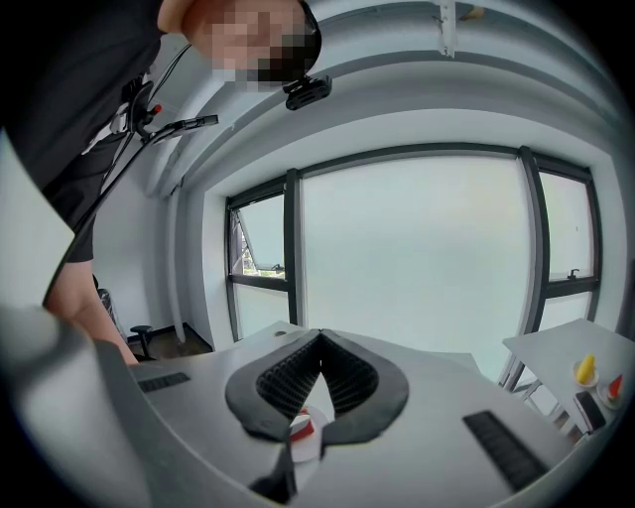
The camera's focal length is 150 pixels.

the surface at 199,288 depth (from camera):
1319 millimetres
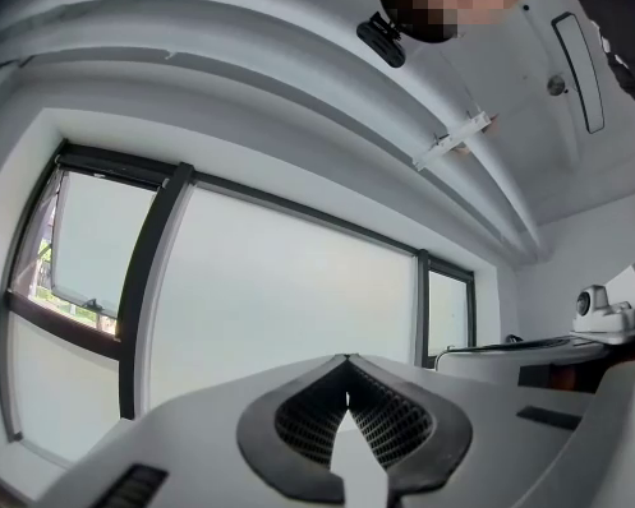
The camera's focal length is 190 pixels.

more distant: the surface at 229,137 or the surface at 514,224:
the surface at 514,224
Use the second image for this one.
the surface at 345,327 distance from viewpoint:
1069 millimetres
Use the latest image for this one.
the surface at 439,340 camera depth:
1310 millimetres
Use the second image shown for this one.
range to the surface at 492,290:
1424 millimetres
